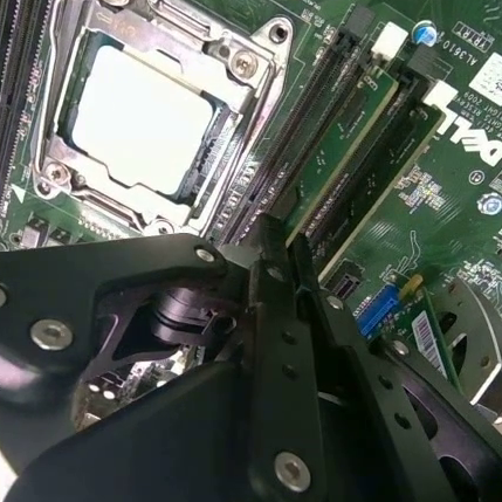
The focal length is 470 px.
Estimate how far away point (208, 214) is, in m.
0.180
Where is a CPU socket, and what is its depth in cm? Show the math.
Location: (163, 95)
Edge pixels: (48, 88), (258, 135)
Size in the image = √((258 - 48)² + (135 - 88)²) = 215 px
Actual size ≈ 7.7 cm
Depth = focal length × actual size / size in the image = 470 × 7.7 / 215 = 16.8 cm
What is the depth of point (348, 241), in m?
0.153
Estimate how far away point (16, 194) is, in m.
0.192
